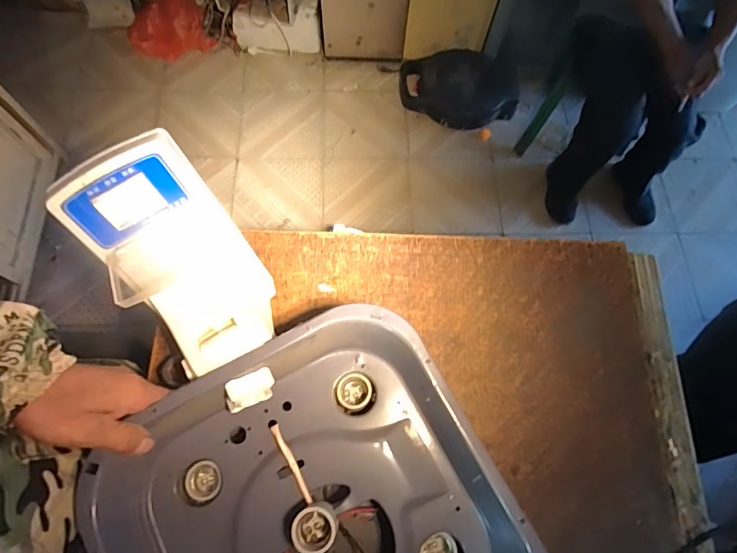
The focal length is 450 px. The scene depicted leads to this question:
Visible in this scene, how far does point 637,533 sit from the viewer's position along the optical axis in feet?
1.567

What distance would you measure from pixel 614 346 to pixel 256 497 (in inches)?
17.22

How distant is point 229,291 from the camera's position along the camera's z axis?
0.459 m

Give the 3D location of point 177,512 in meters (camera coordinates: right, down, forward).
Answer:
(-0.182, 0.225, 0.427)

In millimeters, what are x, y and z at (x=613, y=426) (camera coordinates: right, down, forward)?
(278, 170, 509)

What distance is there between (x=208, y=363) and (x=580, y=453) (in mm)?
416

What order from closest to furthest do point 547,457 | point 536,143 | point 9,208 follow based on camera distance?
1. point 547,457
2. point 9,208
3. point 536,143

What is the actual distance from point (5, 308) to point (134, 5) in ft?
5.420

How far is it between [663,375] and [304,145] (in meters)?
1.243

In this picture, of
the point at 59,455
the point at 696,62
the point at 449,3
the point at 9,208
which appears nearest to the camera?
the point at 59,455

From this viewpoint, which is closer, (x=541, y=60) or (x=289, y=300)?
(x=289, y=300)

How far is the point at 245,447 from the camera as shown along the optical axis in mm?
441

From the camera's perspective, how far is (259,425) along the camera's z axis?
0.444 meters

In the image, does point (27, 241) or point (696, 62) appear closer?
point (696, 62)

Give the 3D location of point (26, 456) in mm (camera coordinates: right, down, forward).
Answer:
(-274, 145, 360)

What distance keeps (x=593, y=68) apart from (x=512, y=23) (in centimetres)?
37.9

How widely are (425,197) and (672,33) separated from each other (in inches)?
28.28

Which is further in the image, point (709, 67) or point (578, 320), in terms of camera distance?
point (709, 67)

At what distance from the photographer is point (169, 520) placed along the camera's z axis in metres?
0.423

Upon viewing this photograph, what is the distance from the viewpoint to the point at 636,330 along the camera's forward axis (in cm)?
54.9

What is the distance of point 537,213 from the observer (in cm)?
146.6

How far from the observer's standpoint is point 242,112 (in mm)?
1491

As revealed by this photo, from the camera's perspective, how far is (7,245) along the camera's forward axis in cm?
121.3
